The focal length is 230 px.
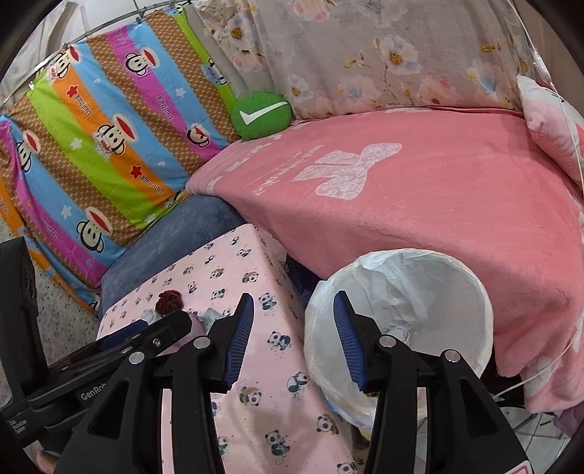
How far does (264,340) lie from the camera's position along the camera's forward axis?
1.006ft

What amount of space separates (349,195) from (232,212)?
58.2 centimetres

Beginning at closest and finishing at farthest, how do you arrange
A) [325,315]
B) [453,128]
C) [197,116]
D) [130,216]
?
[325,315] → [453,128] → [130,216] → [197,116]

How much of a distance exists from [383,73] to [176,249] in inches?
41.05

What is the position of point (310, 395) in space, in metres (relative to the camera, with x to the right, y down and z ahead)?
(0.020, 0.177, 0.225)

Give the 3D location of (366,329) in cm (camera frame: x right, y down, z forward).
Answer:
(3.2, 3.7, 9.2)

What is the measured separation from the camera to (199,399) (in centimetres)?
5.4

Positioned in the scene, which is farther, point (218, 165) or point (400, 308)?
point (218, 165)

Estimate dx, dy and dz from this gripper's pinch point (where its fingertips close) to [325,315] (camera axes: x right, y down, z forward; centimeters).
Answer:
(4.3, 6.0, 17.3)

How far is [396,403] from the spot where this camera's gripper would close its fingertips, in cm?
8.4

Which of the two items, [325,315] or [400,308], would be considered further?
[400,308]

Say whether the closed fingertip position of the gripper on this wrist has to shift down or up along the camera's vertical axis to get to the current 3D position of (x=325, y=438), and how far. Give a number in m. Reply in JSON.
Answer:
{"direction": "down", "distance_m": 0.173}

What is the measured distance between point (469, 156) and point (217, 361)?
544 millimetres

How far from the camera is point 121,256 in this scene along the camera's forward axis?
0.898 metres

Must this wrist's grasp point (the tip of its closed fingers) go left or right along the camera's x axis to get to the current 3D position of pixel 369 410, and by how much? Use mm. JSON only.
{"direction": "right", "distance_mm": 75}

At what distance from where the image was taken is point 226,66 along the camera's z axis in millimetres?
948

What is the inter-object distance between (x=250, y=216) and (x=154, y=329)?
62.6cm

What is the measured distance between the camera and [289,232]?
578mm

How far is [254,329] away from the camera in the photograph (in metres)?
0.328

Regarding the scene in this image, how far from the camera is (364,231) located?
376mm

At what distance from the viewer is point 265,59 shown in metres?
0.881

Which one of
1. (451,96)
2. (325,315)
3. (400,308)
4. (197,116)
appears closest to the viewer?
(325,315)

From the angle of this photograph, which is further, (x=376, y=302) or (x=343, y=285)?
(x=376, y=302)

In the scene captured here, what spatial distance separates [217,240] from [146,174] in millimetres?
677

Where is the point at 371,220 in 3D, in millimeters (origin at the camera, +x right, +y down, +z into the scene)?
(128, -42, 358)

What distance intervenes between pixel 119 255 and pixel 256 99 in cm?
112.4

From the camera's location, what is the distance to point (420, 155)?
0.428 metres
